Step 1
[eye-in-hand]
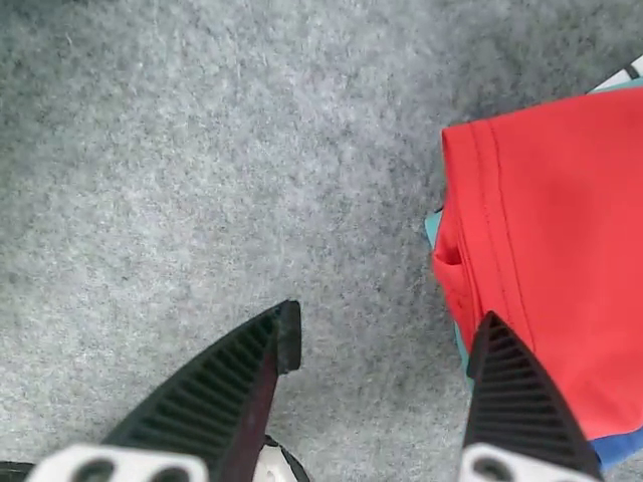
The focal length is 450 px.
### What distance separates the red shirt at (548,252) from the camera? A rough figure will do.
About 168 mm.

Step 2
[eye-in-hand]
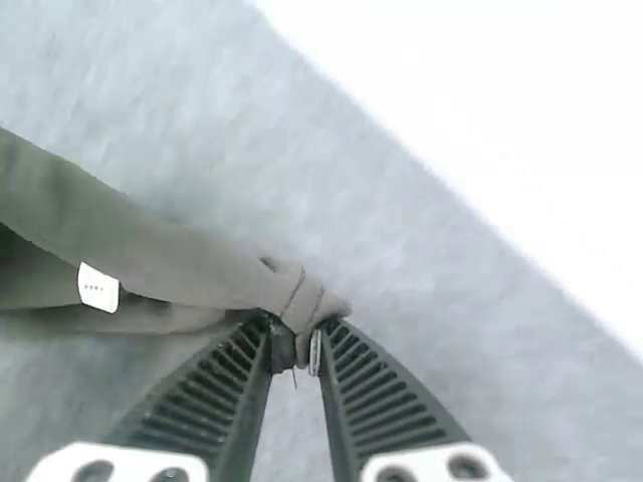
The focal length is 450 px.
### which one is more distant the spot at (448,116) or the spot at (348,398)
The spot at (448,116).

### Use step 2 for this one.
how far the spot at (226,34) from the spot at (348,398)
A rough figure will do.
About 423 mm.

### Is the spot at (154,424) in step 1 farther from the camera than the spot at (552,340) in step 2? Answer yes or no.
No.

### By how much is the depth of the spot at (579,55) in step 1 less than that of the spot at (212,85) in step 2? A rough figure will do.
217 mm.

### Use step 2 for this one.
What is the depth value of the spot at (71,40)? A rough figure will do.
About 384 mm.

